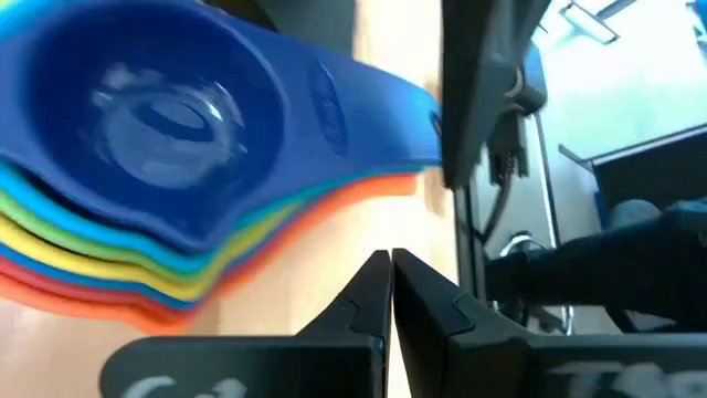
Given pixel (689, 66) and pixel (97, 379), return the one closer to the camera. Pixel (97, 379).
Between pixel (607, 74) and pixel (97, 379), what's the distance? 365.6 cm.
Let me know the depth of pixel (304, 323). 16.0 cm.
hey which is further back, pixel (347, 219) or pixel (592, 107) Pixel (592, 107).
Guess how far pixel (398, 227) is from the lens. 20.4 cm.
How far from the camera would you say pixel (607, 74) is? 287.8 cm.
I'd like to know the distance between pixel (592, 107) and pixel (347, 219). 315.6 cm.
